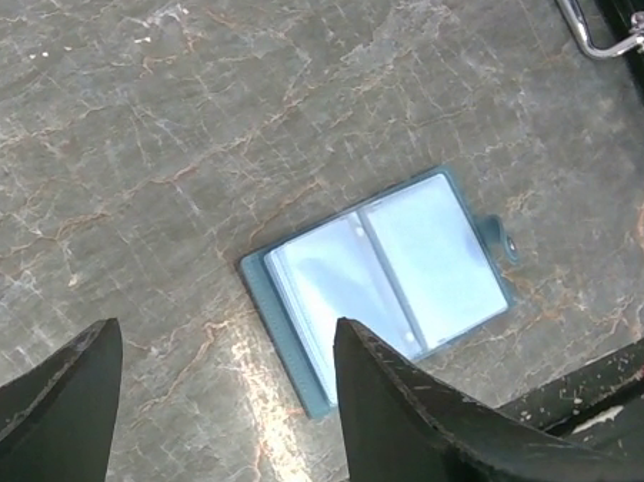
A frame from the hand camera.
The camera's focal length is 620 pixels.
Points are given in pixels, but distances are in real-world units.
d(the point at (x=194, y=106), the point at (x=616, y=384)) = 348 mm
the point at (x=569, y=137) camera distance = 475 mm
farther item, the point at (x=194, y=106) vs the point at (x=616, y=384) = the point at (x=616, y=384)
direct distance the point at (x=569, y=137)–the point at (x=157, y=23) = 301 mm
